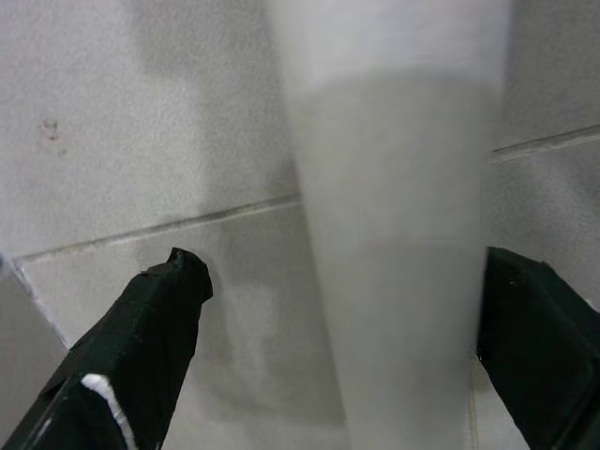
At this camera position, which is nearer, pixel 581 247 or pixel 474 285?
pixel 474 285

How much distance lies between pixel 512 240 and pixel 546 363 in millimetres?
44

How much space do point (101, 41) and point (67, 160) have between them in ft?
0.11

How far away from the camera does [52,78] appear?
91mm

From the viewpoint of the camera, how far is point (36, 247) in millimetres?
113

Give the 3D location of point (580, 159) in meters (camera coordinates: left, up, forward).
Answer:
(-0.067, 0.015, 0.094)

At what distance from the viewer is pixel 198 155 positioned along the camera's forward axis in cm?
9.8

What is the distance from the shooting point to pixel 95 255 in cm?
11.3

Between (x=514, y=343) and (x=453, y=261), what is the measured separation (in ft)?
0.07

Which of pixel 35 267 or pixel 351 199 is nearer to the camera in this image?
pixel 351 199

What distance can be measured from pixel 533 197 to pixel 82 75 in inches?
4.58

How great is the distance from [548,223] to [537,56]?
0.04 m

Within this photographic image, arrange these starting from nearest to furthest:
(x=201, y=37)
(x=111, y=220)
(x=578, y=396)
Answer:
(x=578, y=396) → (x=201, y=37) → (x=111, y=220)

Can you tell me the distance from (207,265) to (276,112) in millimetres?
49

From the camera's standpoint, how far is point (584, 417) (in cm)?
6.0

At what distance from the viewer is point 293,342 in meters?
0.12

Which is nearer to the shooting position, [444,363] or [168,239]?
[444,363]

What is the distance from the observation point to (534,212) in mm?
100

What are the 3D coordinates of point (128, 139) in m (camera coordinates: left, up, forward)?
(0.046, 0.021, 0.097)

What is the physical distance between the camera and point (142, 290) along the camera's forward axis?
0.244 ft

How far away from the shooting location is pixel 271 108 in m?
0.09

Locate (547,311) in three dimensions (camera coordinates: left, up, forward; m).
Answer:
(-0.042, -0.016, 0.067)

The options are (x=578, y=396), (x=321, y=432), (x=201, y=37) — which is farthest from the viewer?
(x=321, y=432)
